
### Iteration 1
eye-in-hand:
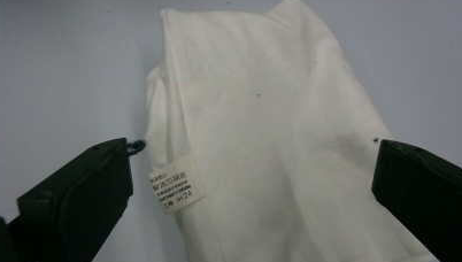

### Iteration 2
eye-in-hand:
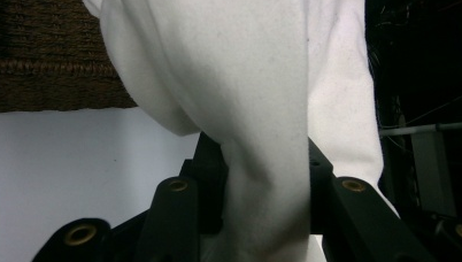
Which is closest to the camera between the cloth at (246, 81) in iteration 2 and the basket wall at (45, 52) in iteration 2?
It's the cloth.

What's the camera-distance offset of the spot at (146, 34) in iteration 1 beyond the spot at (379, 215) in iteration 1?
Roughly 7.4 cm farther from the camera.

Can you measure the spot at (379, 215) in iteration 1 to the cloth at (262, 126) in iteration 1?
Straight line: 7.6 cm.

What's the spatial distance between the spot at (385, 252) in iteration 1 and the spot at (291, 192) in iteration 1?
About 5.4 cm, straight-line.

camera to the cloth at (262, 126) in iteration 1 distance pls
Close to 13.7 cm.

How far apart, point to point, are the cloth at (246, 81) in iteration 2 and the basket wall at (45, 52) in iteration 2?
Around 26.6 cm, point to point.

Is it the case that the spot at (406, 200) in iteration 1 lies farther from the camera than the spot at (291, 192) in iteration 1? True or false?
False.

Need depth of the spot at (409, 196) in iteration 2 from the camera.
Estimated at 171.2 cm.

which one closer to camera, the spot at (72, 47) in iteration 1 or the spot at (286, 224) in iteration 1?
I'd say the spot at (286, 224) in iteration 1.

